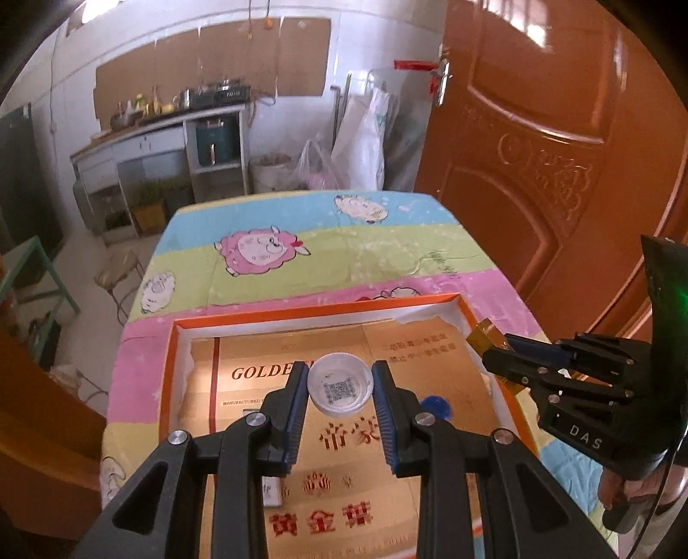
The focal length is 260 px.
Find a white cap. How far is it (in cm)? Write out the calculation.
Location: (340, 381)
Endpoints: (340, 352), (340, 417)
Apparent size = 417 - 352 = 65 px
Physical size ≈ 3.0 cm
Distance = focal length · physical size / apparent size = 260 · 3.0 / 65 = 12.0 cm
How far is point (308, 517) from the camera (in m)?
0.145
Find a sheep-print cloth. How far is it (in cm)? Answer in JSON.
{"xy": [290, 249], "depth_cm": 35.0}
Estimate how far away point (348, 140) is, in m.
1.204
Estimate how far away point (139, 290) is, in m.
0.279
